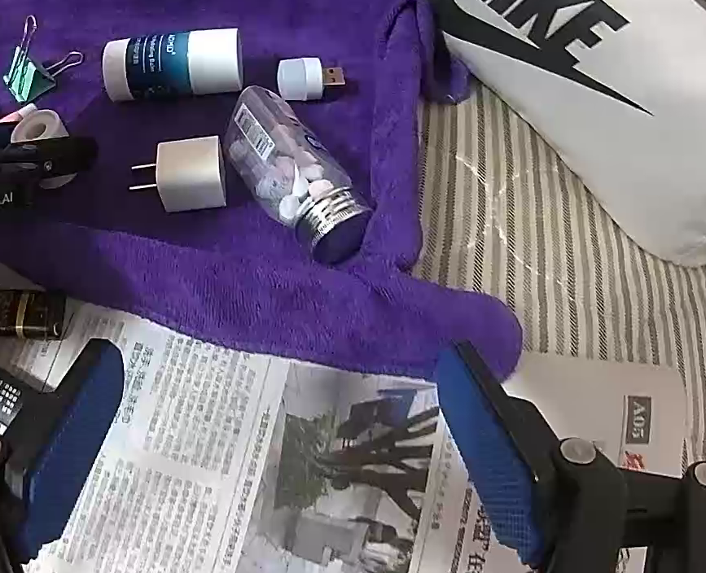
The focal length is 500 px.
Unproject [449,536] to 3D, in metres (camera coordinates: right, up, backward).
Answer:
(0.038, -0.093, -0.168)

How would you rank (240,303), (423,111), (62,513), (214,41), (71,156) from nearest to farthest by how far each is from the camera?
(62,513)
(240,303)
(71,156)
(214,41)
(423,111)

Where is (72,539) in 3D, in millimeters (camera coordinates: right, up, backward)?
(-101, -102, -153)

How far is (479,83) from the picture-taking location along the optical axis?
0.28 m

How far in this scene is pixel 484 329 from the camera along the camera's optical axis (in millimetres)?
175

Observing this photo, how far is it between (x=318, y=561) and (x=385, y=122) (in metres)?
0.18

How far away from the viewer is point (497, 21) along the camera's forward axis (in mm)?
223

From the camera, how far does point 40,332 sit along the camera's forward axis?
18.1 cm

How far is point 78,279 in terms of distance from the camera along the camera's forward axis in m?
0.19

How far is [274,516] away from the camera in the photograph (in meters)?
0.17

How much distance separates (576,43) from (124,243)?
213 millimetres

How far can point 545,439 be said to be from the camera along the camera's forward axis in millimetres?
86

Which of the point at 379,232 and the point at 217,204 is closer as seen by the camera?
the point at 379,232

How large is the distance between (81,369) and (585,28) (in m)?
0.23

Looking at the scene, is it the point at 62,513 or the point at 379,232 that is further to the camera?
the point at 379,232

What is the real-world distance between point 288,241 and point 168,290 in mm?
59

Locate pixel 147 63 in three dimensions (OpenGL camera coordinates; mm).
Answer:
(-105, 115, -224)

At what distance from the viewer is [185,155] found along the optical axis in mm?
203

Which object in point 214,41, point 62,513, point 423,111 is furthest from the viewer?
point 423,111

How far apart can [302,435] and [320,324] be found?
1.71 inches

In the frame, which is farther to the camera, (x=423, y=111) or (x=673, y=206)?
(x=423, y=111)

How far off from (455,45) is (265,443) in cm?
22.8

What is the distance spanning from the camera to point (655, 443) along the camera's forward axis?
180 mm
